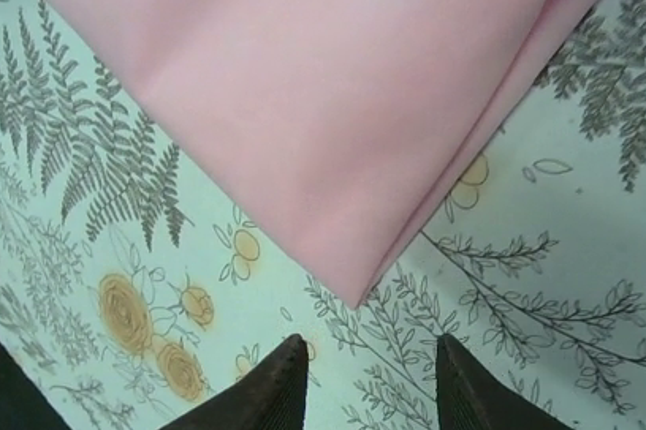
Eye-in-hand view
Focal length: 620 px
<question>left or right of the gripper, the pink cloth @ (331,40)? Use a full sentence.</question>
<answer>Horizontally, the pink cloth @ (331,40) is offset from the gripper to the left.</answer>
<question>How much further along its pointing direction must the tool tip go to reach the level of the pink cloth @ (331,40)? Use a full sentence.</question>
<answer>The fingertips would come level with the pink cloth @ (331,40) after a forward move of 64 mm.</answer>
